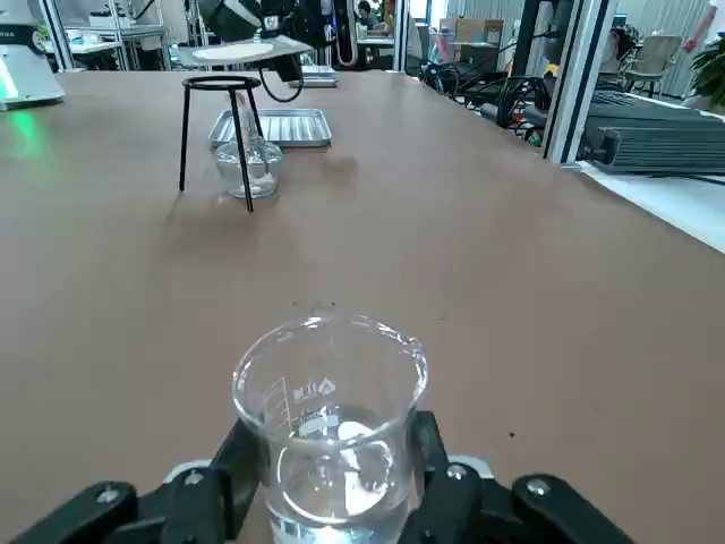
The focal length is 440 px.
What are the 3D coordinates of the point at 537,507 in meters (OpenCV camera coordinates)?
(0.037, 0.049, 0.092)

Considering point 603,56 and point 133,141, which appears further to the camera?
point 133,141

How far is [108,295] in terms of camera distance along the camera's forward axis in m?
0.334

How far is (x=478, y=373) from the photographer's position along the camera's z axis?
0.273 metres

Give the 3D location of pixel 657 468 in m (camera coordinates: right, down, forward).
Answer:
(0.147, 0.098, 0.218)

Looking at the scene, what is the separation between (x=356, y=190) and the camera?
1.791ft

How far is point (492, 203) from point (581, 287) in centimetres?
18.8

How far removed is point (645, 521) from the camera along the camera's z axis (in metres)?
0.195

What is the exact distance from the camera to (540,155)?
68.5 cm

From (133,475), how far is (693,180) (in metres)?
0.783

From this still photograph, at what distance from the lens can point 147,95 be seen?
3.590ft

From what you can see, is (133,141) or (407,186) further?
(133,141)

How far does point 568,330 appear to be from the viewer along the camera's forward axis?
0.314 m

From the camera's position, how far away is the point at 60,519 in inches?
3.59

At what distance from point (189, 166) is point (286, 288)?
0.356 meters

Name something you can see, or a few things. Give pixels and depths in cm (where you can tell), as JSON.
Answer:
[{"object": "black tripod", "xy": [239, 138], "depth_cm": 45.4}, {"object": "clear alcohol lamp", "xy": [252, 163]}, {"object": "beaker", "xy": [330, 414]}]

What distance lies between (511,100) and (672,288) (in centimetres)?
68.3

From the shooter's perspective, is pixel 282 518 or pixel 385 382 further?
pixel 385 382
